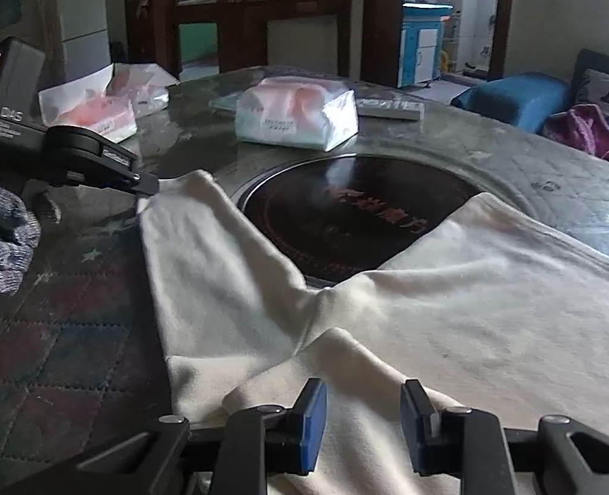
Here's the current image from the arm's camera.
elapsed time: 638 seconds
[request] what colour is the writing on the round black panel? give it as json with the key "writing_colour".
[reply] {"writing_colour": "red"}
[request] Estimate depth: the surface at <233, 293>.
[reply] 29.1 cm.
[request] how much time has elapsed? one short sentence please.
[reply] 638 seconds have elapsed.
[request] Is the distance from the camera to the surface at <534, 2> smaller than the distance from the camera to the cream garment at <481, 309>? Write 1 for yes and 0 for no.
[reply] 0
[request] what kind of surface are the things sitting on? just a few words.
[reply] a dark table indoors
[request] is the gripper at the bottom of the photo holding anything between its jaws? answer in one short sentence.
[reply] no, its jaws are open with nothing gripped between them.
